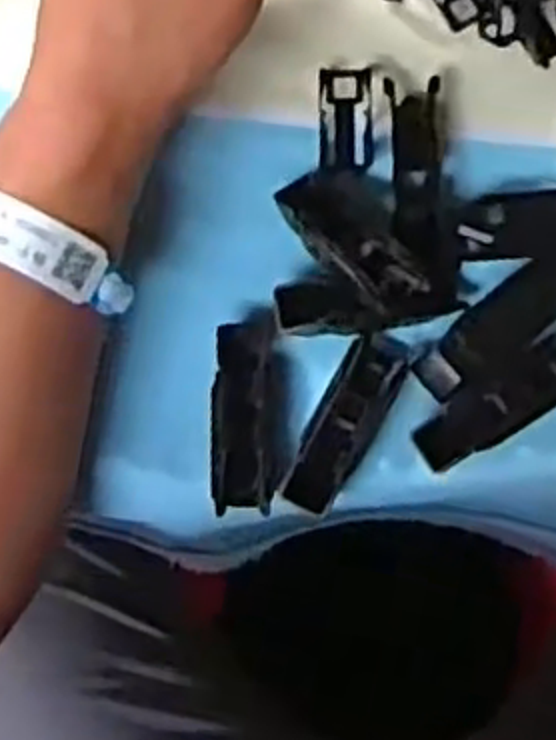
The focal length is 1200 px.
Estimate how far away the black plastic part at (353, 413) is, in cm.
42.1
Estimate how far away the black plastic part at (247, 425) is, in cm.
42.2
